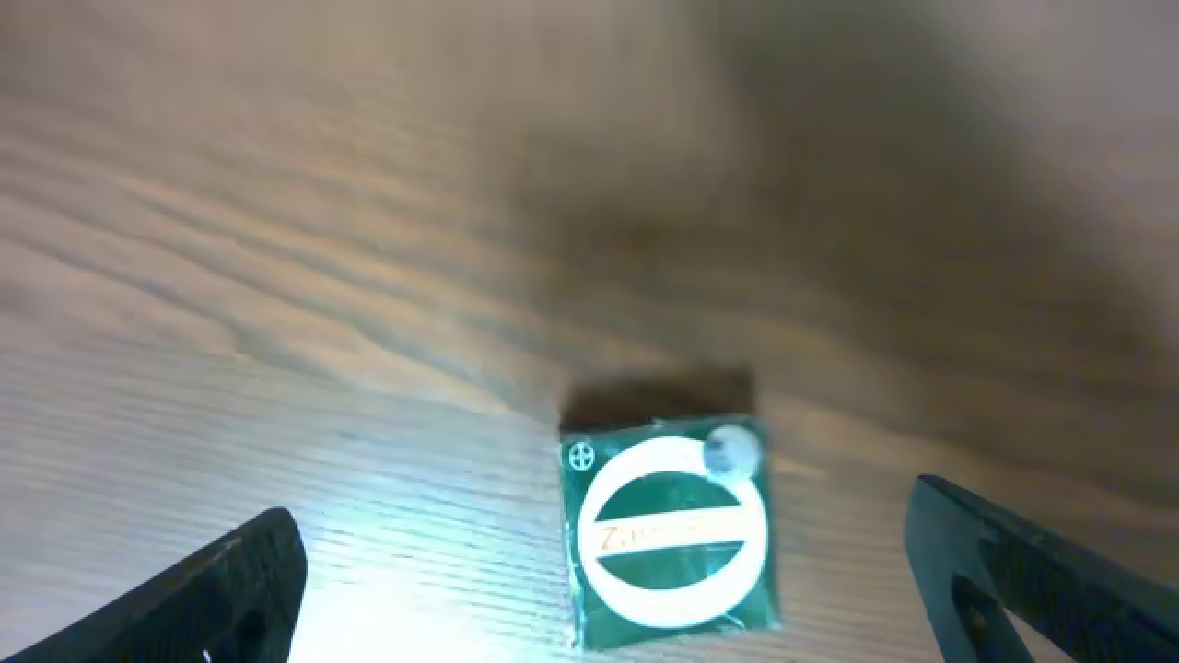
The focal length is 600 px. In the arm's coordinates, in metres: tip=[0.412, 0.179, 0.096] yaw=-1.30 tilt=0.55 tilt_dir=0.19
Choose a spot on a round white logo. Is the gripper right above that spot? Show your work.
Round white logo: at (660, 608)
Spot straight below the gripper: (569, 480)
Gap right in the image ≈ 0.027 m
Gap up in the image ≈ -0.037 m
Image right, in the arm's axes = (cos(yaw), sin(yaw)) = (cos(-1.30), sin(-1.30)) = (0.267, -0.964)
Image up, in the arm's axes = (-sin(yaw), cos(yaw)) = (0.964, 0.267)
Move = gap right × image right + gap up × image up = 0.027 × (0.267, -0.964) + (-0.037) × (0.964, 0.267) = (-0.028, -0.036) m
New position = tip + move = (0.412, 0.179) + (-0.028, -0.036) = (0.384, 0.143) m
Distance to move = √((-0.028)² + (-0.036)²) = 0.046 m
Lined up (within 0.02 m)? 0.046 ≥ 0.02, so no
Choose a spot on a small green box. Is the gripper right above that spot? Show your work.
Small green box: at (669, 522)
Spot straight below the gripper: (569, 480)
Gap right in the image ≈ 0.030 m
Gap up in the image ≈ -0.012 m
Image right, in the arm's axes = (cos(yaw), sin(yaw)) = (cos(-1.30), sin(-1.30)) = (0.267, -0.964)
Image up, in the arm's axes = (-sin(yaw), cos(yaw)) = (0.964, 0.267)
Move = gap right × image right + gap up × image up = 0.030 × (0.267, -0.964) + (-0.012) × (0.964, 0.267) = (-0.004, -0.032) m
New position = tip + move = (0.412, 0.179) + (-0.004, -0.032) = (0.408, 0.147) m
Distance to move = √((-0.004)² + (-0.032)²) = 0.032 m
Lined up (within 0.02 m)? 0.032 ≥ 0.02, so no
